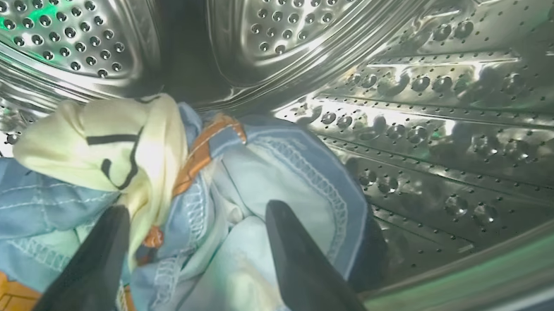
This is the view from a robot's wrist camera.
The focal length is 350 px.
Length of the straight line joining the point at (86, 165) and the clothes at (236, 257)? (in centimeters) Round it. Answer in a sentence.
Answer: The vector from the point at (86, 165) to the clothes at (236, 257) has a length of 7 cm.
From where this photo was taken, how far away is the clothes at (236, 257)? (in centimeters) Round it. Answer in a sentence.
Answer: Looking through the camera, the clothes at (236, 257) are about 12 cm away.
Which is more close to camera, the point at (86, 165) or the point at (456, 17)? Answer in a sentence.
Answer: Of the point at (86, 165) and the point at (456, 17), the one in front from the camera's view is the point at (86, 165).
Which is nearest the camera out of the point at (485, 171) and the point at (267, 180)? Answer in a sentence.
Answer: In the depth comparison of the point at (485, 171) and the point at (267, 180), the closer one is the point at (267, 180).
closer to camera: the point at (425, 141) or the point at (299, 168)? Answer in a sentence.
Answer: Between the point at (299, 168) and the point at (425, 141), the nearer to the camera turns out to be the point at (299, 168).
